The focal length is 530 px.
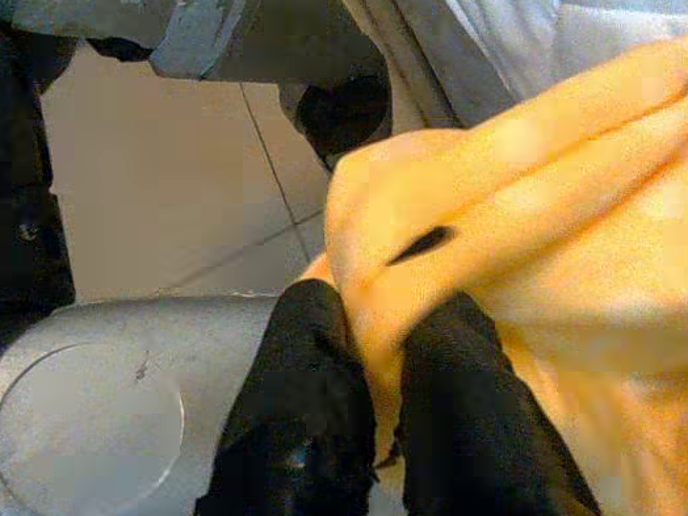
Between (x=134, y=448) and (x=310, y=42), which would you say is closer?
(x=134, y=448)

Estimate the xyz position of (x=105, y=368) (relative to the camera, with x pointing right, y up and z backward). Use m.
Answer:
(-0.076, -0.035, -0.170)

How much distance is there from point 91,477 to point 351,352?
5.06 inches

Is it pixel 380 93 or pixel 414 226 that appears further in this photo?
pixel 380 93

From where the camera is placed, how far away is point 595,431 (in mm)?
107

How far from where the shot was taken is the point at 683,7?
7.70 inches

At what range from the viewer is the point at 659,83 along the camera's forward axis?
9.0 centimetres

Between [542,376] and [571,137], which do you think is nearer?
[571,137]

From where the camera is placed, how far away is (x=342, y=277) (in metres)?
0.081

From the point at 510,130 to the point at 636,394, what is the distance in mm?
60

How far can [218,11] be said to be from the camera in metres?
0.294

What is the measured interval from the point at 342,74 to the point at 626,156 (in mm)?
388

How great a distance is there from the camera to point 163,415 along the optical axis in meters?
0.169

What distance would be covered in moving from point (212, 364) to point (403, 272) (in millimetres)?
120

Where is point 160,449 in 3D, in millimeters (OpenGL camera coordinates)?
(-58, -60, -167)

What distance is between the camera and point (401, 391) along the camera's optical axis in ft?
0.231

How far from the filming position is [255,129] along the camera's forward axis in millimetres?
935

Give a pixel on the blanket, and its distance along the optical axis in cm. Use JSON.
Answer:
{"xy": [536, 240], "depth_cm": 8.1}
